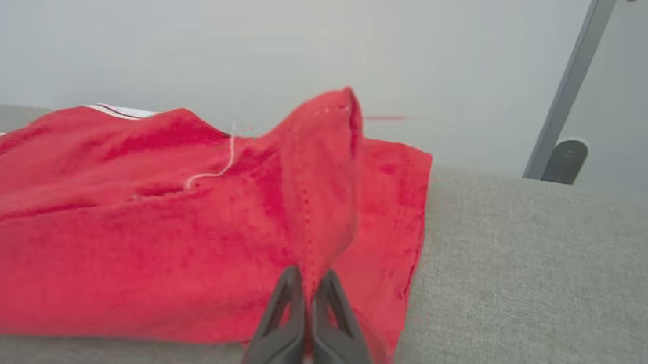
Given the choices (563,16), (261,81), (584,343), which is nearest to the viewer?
(584,343)

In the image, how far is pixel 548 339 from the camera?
202mm

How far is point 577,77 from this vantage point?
0.464 meters

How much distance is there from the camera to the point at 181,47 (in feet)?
1.883

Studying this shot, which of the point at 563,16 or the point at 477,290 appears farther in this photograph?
the point at 563,16

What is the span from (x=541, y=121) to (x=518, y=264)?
32.6cm

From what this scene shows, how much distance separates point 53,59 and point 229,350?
0.701 meters

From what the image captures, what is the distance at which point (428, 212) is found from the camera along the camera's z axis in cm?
28.1

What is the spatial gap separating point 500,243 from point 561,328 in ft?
0.210

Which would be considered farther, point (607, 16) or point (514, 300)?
point (607, 16)

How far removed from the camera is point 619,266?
0.244m

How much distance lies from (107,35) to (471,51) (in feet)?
1.749

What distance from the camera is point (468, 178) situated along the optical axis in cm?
31.6

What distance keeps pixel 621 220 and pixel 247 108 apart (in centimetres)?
48.7

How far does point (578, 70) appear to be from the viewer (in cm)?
46.0

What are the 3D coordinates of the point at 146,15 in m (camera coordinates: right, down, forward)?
(-0.259, -0.242, 0.559)

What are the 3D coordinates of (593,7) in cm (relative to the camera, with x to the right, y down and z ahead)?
(28.2, -18.3, 42.4)

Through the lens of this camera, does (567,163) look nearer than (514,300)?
No

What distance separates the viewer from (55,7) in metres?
0.593

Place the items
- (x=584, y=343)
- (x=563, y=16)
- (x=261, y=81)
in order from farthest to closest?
1. (x=261, y=81)
2. (x=563, y=16)
3. (x=584, y=343)

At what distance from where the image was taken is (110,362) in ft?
0.613

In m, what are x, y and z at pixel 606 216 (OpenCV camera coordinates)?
(0.204, 0.025, 0.284)

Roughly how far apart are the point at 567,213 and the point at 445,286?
0.125m
